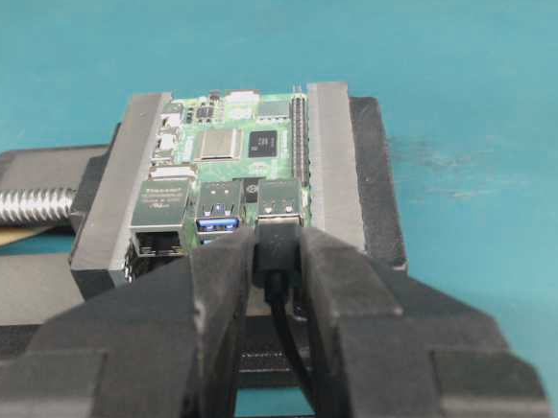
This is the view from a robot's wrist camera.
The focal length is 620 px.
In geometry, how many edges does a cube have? Twelve edges
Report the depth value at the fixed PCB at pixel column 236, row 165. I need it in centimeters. 23.0 cm
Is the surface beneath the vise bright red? No, it is teal.
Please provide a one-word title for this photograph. Electronics
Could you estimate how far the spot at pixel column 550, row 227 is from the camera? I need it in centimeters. 27.0 cm
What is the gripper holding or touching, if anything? A black cable connector
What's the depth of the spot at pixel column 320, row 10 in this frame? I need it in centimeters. 46.4 cm
